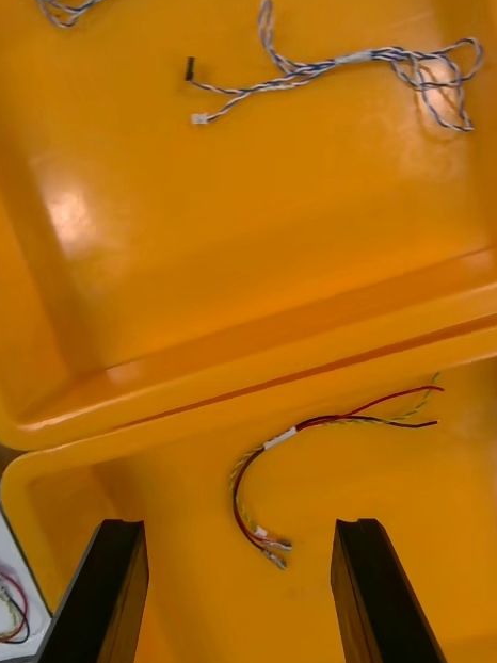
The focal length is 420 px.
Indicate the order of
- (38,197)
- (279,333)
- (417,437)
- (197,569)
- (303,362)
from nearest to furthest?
(303,362)
(279,333)
(38,197)
(417,437)
(197,569)

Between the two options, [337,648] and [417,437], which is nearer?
[417,437]

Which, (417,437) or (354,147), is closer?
(354,147)

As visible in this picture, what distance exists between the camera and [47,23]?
23.4cm

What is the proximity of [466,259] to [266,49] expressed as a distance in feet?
0.546

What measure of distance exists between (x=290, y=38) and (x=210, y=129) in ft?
0.215

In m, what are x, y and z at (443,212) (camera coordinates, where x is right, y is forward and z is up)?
(0.115, 0.249, 0.070)

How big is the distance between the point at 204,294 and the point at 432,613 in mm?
281

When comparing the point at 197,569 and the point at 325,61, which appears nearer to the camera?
the point at 325,61

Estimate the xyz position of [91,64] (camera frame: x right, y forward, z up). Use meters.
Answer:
(-0.091, 0.237, 0.154)

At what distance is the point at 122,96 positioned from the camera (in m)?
0.240

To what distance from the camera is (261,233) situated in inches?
10.03

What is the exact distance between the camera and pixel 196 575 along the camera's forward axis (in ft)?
0.999

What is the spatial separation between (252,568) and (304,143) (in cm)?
28.7

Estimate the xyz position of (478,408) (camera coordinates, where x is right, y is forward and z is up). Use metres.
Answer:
(0.148, 0.272, -0.050)

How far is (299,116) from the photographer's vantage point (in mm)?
240

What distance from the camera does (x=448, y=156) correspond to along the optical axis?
24.3 cm

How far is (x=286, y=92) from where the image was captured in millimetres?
238

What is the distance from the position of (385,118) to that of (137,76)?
14.5cm

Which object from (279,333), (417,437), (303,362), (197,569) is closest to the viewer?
(303,362)

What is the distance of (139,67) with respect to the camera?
0.777 feet

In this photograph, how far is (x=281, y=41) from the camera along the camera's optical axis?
232 mm

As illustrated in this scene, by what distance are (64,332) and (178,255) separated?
0.297ft
